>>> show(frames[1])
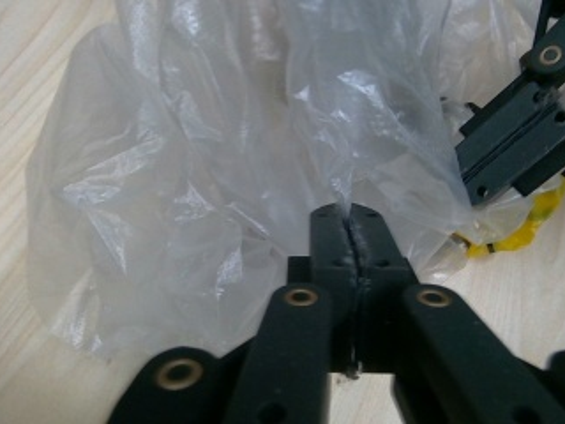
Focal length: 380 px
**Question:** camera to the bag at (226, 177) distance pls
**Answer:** 6.7 in.

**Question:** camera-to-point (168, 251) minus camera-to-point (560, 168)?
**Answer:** My estimate is 2.4 in.

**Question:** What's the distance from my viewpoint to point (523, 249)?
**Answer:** The camera is 7.1 in from point (523, 249).

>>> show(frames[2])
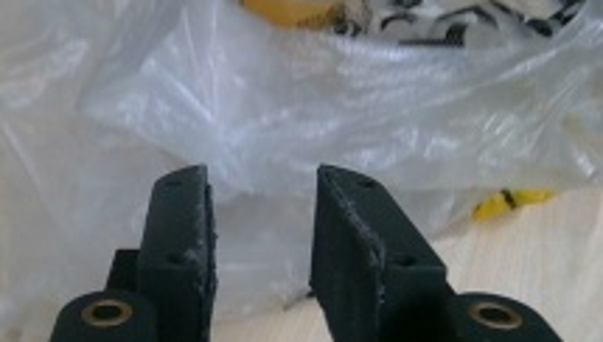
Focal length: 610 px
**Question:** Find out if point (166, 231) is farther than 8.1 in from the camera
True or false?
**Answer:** false

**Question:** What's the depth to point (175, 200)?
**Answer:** Roughly 3.7 in.

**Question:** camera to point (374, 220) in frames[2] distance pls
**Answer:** Depth: 3.6 in.

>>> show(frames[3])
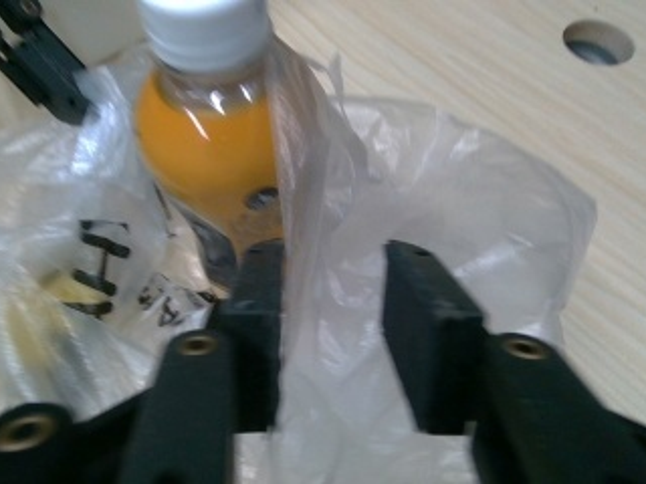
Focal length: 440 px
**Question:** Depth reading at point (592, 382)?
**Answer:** Roughly 8.8 in from the viewpoint.

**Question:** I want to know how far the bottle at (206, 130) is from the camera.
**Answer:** That's 4.6 in.

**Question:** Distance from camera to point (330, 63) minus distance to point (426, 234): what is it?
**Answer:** 3.1 in more distance.

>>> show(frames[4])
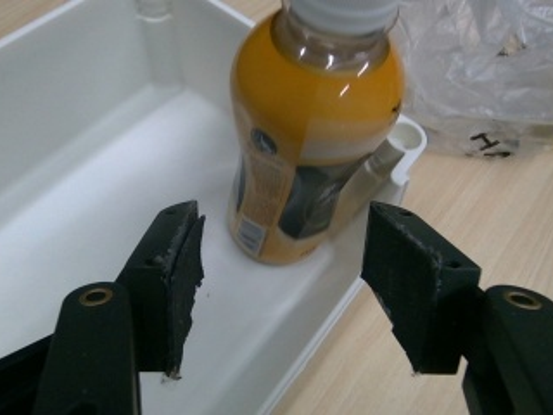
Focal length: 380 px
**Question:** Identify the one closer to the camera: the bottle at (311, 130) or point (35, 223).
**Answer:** Should be the bottle at (311, 130).

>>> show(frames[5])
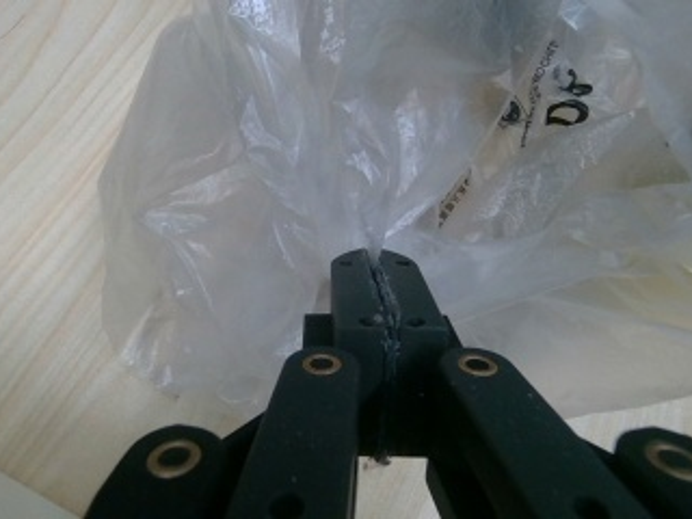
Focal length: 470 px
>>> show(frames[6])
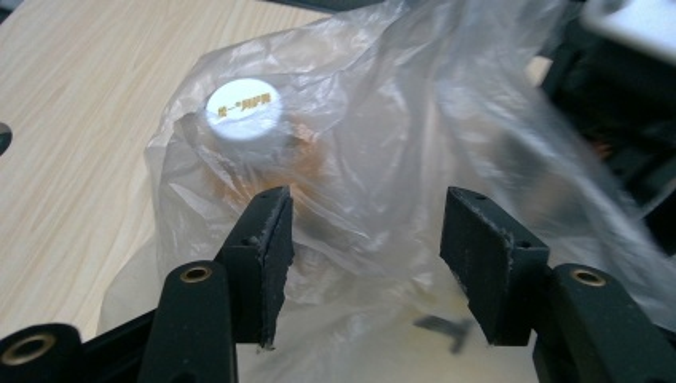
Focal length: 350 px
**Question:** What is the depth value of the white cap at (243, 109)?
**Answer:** The camera is 5.1 in from the white cap at (243, 109).

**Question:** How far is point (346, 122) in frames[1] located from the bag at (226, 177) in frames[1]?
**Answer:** Somewhere around 2.8 in.

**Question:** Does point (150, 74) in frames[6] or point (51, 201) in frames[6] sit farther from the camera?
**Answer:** Point (150, 74) in frames[6], it's more distant.

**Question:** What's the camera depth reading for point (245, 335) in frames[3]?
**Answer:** 2.8 in, roughly.

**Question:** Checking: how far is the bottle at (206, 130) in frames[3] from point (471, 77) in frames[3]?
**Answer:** Somewhere around 10.1 in.

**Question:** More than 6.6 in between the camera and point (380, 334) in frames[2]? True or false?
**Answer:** false

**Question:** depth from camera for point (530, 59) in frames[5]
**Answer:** Close to 7.3 in.

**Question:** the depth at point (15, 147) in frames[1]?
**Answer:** Close to 7.2 in.

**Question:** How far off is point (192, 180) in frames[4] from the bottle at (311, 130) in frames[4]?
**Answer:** 5.8 in

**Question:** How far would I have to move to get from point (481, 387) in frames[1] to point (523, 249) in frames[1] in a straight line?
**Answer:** The distance is about 6.4 in.

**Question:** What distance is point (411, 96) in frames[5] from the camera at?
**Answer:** Close to 7.1 in.

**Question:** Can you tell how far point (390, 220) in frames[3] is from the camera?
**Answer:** The camera is 9.5 in from point (390, 220) in frames[3].

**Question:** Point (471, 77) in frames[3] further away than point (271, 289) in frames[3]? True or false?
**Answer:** true

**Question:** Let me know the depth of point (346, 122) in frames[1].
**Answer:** Its depth is about 4.5 in.

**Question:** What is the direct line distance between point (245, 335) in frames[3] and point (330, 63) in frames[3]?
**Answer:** About 11.3 in.

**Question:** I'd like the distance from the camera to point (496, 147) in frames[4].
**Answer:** Around 10.7 in.

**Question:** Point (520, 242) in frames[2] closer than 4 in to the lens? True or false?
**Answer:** false

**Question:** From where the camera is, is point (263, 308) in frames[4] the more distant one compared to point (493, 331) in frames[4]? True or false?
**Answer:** true

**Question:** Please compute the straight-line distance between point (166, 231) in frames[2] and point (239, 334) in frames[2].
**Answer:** 4.8 in or so.

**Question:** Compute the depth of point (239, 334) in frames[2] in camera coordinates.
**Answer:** Its depth is about 7.8 in.

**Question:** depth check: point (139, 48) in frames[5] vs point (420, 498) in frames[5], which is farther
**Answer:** Point (139, 48) in frames[5], it's more distant.

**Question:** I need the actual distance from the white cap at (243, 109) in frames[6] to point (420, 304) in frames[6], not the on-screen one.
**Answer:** My estimate is 7.6 in.

